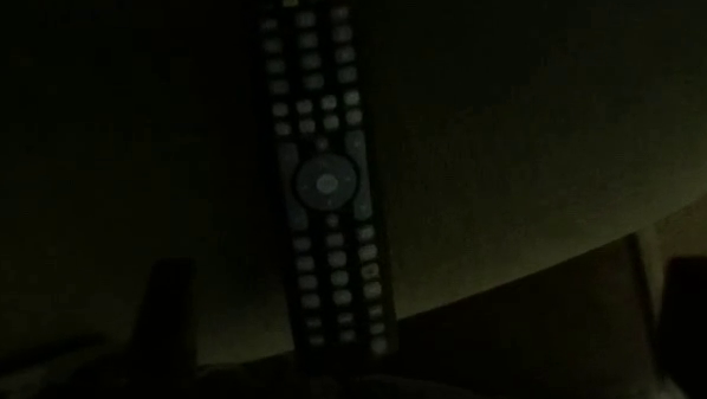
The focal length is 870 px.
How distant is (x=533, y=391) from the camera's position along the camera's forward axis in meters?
0.66

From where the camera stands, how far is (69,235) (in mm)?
387

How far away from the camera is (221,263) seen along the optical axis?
404mm

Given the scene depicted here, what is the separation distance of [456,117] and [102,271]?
177 millimetres

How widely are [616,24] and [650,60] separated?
0.02 metres

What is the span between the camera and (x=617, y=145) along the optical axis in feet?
1.36

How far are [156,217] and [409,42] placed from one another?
0.14m

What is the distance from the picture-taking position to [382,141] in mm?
394

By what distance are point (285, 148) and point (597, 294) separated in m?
0.37

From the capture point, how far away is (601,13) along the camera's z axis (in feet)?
1.27

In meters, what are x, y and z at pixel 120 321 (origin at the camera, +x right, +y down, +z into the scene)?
(-0.111, 0.058, 0.405)

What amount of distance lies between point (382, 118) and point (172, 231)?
0.11 meters

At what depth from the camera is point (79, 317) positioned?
40.2 cm

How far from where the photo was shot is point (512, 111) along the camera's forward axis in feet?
1.30

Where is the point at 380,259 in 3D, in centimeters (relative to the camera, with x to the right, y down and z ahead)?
(1.0, 2.4, 35.3)

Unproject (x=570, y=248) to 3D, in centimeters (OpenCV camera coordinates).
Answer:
(10.9, 2.4, 45.4)

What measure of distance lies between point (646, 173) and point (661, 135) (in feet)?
0.07

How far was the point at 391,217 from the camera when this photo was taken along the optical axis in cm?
40.8
